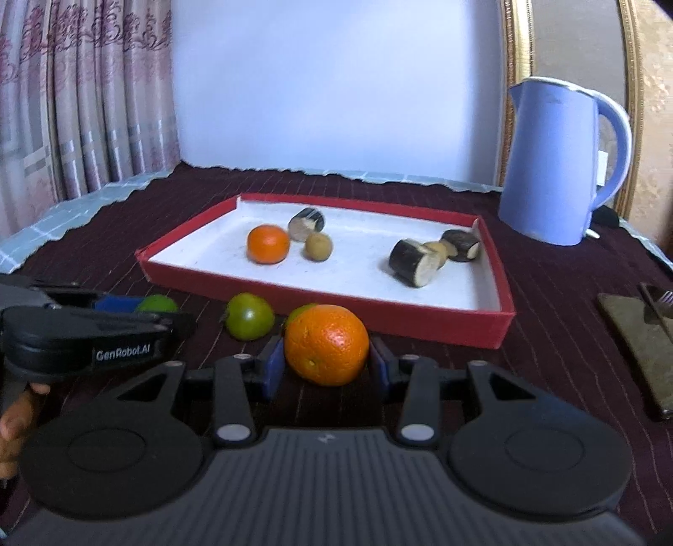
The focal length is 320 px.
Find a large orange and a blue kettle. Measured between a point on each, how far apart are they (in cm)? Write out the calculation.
Large orange: at (326, 340), depth ~ 12.6 cm
Blue kettle: at (550, 198), depth ~ 34.5 cm
Offset in the image plane ~ 33.4 cm
Depth offset = 34.5 - 12.6 = 21.9 cm
Total distance = sqrt(offset in the image plane**2 + depth offset**2) = sqrt(33.4**2 + 21.9**2) = 39.9 cm
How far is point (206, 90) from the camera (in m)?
1.018
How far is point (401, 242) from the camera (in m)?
0.273
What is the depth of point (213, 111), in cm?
105.0
